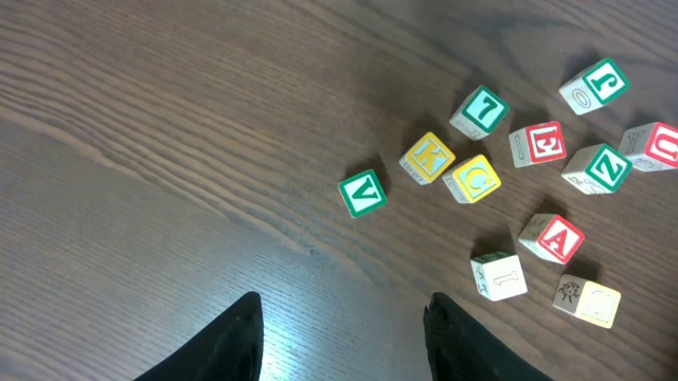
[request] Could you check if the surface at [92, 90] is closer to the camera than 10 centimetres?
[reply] No.
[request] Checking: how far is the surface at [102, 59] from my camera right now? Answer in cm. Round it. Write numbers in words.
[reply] Thirty-one centimetres.
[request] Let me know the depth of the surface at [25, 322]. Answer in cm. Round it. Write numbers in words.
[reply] Twenty-nine centimetres.
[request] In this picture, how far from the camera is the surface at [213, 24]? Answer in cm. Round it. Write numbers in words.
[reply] Thirty-one centimetres.
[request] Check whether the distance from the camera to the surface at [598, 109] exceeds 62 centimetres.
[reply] No.
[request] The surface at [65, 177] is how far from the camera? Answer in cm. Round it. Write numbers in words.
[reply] Thirty centimetres.
